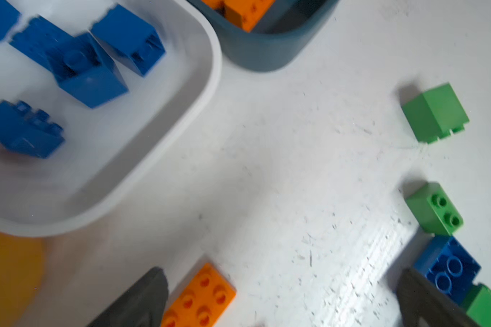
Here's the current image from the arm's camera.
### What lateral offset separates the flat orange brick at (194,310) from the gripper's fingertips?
It comes to 60 millimeters to the left.

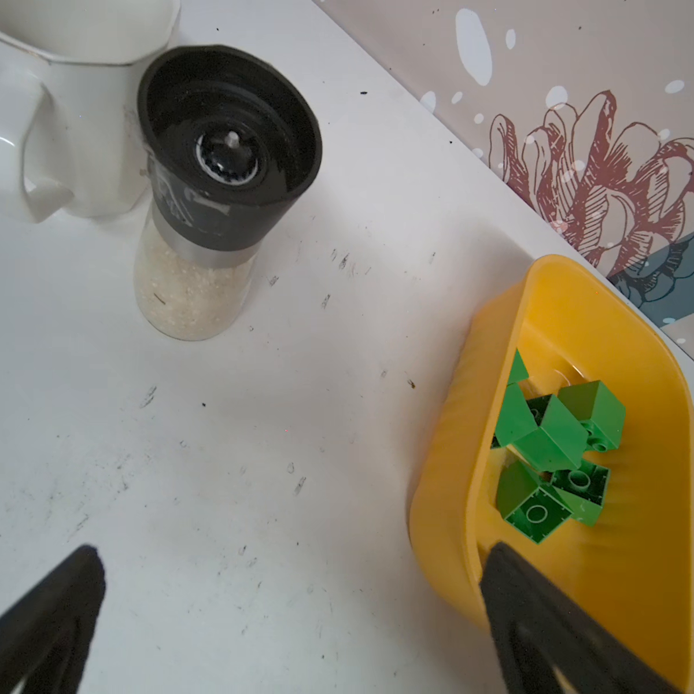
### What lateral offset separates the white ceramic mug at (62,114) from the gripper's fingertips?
It comes to 87 millimeters to the left.

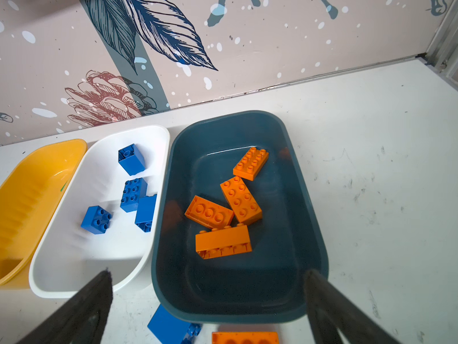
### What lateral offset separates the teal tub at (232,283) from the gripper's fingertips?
It comes to 29 millimeters to the right.

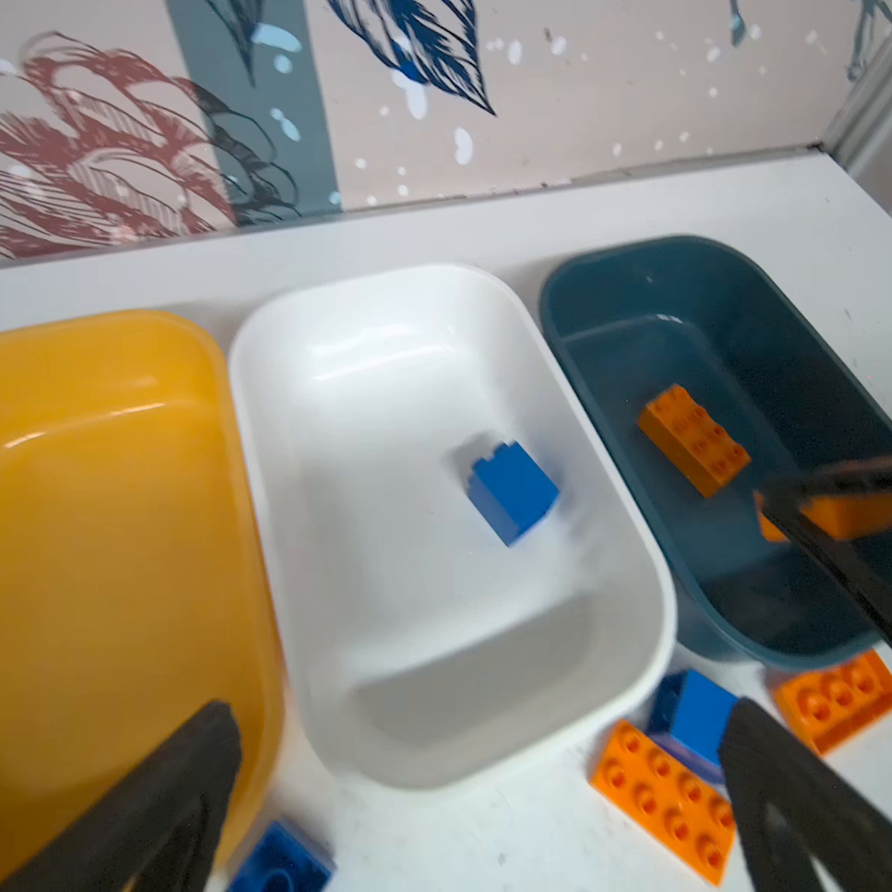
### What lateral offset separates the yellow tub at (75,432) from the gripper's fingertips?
It comes to 228 millimeters to the left.

